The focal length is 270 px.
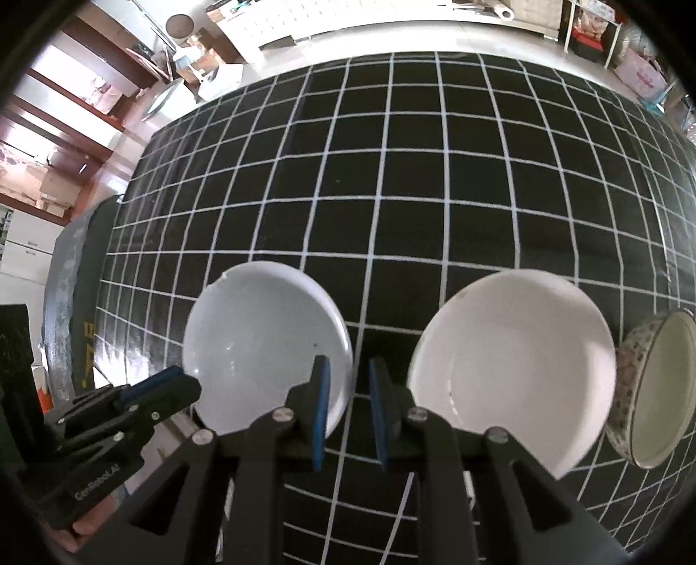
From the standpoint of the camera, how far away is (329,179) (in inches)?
7.94

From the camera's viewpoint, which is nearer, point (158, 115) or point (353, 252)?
point (353, 252)

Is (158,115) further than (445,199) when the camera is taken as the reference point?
Yes

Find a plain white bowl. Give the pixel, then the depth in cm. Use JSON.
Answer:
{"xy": [260, 339], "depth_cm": 15.2}

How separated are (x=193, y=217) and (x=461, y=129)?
276 millimetres

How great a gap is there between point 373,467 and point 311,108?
325 mm

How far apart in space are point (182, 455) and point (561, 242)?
0.235 metres

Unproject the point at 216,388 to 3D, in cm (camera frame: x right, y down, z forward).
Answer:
(-8.4, 6.0, 14.7)

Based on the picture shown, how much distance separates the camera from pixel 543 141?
15.4 cm

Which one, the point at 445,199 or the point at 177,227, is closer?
the point at 445,199

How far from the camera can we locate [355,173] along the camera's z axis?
0.196 m

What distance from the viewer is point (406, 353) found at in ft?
0.541

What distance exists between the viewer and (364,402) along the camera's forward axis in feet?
0.548

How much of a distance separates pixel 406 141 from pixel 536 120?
0.435ft

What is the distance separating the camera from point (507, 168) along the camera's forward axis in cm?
16.2

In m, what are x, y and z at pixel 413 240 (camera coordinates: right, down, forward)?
(0.045, -0.037, 0.175)

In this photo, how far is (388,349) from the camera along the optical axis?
16.9cm

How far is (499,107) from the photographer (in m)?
0.169
